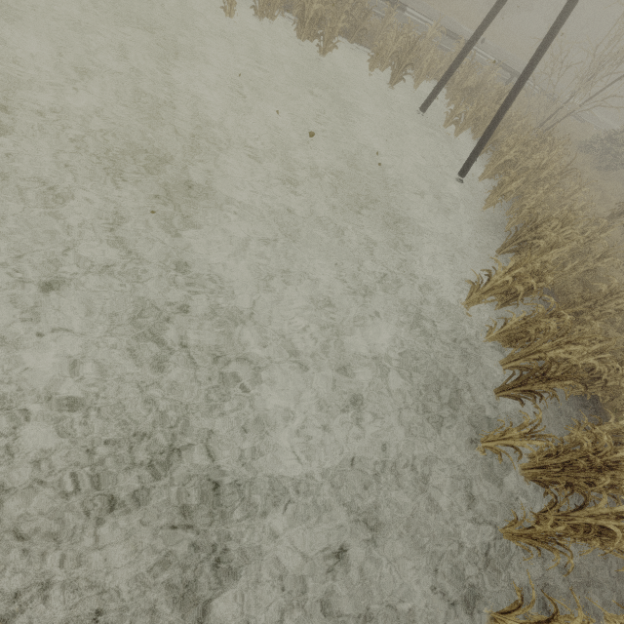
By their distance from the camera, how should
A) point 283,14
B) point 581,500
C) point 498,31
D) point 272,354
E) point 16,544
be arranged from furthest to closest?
point 498,31
point 283,14
point 581,500
point 272,354
point 16,544

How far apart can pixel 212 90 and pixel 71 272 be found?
641 centimetres

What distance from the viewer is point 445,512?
4.91 m

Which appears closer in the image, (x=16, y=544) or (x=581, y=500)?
(x=16, y=544)

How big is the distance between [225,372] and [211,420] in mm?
706

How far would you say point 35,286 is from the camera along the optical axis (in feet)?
14.1

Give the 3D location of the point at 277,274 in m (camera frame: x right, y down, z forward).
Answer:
(-0.66, -0.72, 5.97)

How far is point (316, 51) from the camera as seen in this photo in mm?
11945

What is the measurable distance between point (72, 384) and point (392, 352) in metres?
5.06

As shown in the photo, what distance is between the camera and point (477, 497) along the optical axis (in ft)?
17.2

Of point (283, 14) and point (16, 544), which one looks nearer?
point (16, 544)

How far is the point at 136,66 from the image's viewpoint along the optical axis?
7.45m

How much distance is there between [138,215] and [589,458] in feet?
27.0

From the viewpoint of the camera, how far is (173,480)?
3807 mm

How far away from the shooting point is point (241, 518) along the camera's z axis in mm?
3879

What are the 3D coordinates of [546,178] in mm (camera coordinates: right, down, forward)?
(8684, -4929, 11555)

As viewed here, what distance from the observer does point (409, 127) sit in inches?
463

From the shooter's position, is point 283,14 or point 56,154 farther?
point 283,14

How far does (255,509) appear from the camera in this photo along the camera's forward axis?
3982 millimetres

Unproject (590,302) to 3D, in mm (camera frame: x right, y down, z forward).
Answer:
(6901, -230, 7734)

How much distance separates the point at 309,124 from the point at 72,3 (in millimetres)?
6358

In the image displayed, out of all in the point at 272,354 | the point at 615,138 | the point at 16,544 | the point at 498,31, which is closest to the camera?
the point at 16,544

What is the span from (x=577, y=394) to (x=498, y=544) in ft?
14.8
